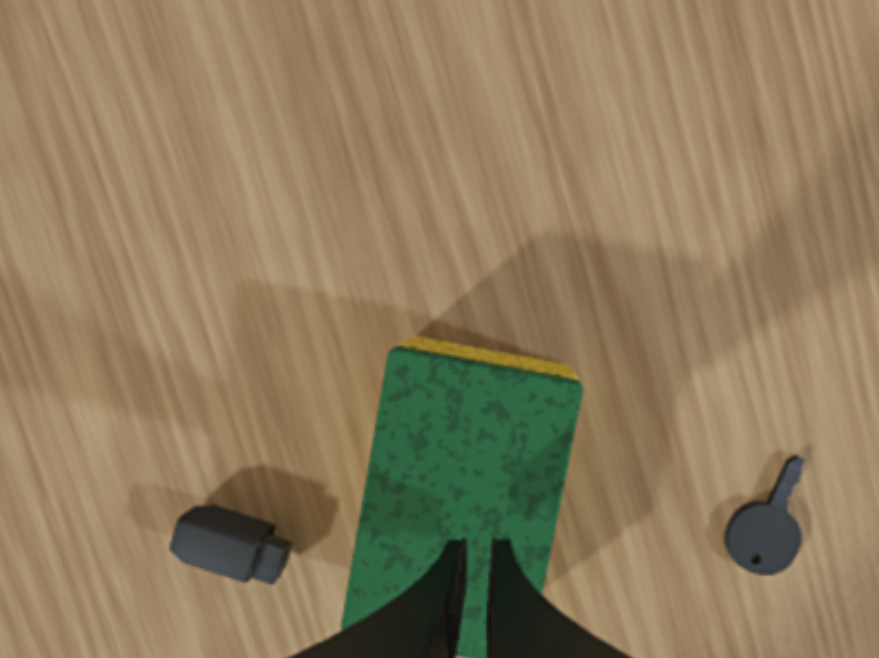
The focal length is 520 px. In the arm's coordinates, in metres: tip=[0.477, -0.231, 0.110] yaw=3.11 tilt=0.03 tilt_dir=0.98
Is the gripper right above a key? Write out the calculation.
Key: pixel (766, 527)
Going straight down, the gripper lands at: (482, 539)
Gap right in the picture ≈ 0.099 m
Gap up in the picture ≈ -0.012 m (measured in the arm's xy plane; from this camera angle, the point appears above the landing spot)
Picture right, in the arm's axes = (cos(yaw), sin(yaw)) = (cos(3.11), sin(3.11)) = (-1.000, 0.032)
Picture up, in the arm's axes = (-sin(yaw), cos(yaw)) = (-0.032, -1.000)
Move = gap right · picture right + gap up · picture up = 0.099 · (-1.000, 0.032) + (-0.012) · (-0.032, -1.000) = (-0.099, 0.015) m
Target = tip + move = (0.477, -0.231) + (-0.099, 0.015) = (0.378, -0.216) m
Distance to move = √((-0.099)² + 0.015²) = 0.100 m
Lined up (within 0.02 m)? 0.100 ≥ 0.02, so no
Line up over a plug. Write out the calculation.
Plug: pixel (230, 545)
Going straight down, the gripper lands at: (482, 539)
Gap right in the picture ≈ -0.088 m
Gap up in the picture ≈ -0.011 m
Picture right, in the arm's axes = (cos(yaw), sin(yaw)) = (cos(3.11), sin(3.11)) = (-1.000, 0.032)
Picture up, in the arm's axes = (-sin(yaw), cos(yaw)) = (-0.032, -1.000)
Move = gap right · picture right + gap up · picture up = -0.088 · (-1.000, 0.032) + (-0.011) · (-0.032, -1.000) = (0.088, 0.008) m
Target = tip + move = (0.477, -0.231) + (0.088, 0.008) = (0.565, -0.223) m
Distance to move = √(0.088² + 0.008²) = 0.088 m
Already lined up (within 0.02 m)? 0.088 ≥ 0.02, so no
